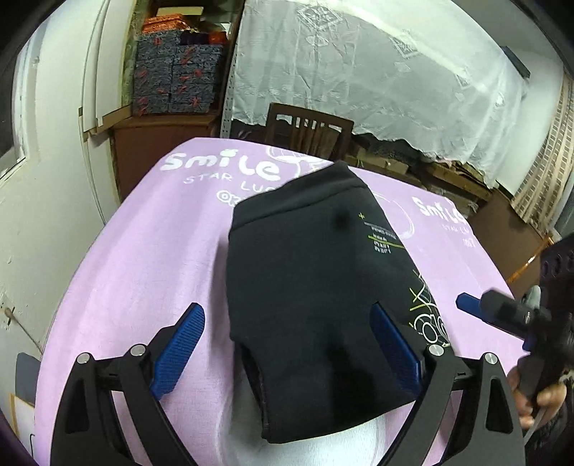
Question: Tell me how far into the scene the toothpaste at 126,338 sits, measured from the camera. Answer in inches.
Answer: The camera can't see the toothpaste from here.

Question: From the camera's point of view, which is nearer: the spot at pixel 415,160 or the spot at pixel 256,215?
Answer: That would be the spot at pixel 256,215.

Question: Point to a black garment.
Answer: 316,287

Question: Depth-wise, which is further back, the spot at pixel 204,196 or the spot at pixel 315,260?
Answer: The spot at pixel 204,196, it's more distant.

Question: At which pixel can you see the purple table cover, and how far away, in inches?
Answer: 144,258, 8.7 inches

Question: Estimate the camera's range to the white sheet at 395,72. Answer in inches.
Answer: Estimated at 28.2 inches.

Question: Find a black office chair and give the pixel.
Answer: I can't spot any black office chair.

